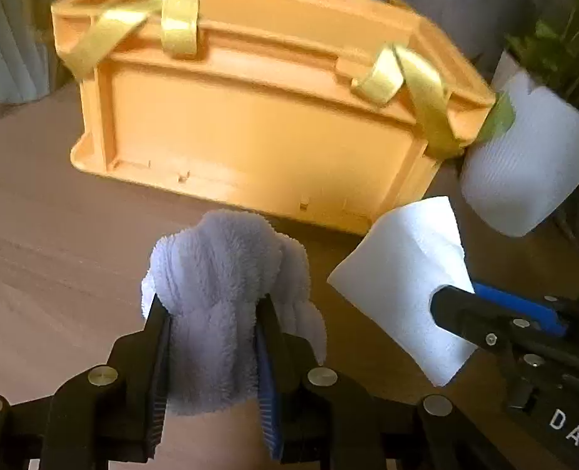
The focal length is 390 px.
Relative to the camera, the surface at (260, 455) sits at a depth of 18 cm.
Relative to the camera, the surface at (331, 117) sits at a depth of 23 cm.
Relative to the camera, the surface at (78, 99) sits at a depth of 35 cm.
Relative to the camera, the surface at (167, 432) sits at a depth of 18 cm.
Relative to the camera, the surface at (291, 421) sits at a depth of 7 cm.
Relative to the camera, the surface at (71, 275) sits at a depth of 22 cm.
